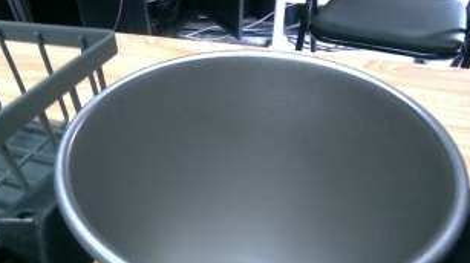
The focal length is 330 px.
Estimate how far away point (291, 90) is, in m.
0.108
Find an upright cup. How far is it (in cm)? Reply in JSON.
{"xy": [261, 202], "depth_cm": 13.2}
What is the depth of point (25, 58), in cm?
38.7
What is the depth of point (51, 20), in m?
1.462
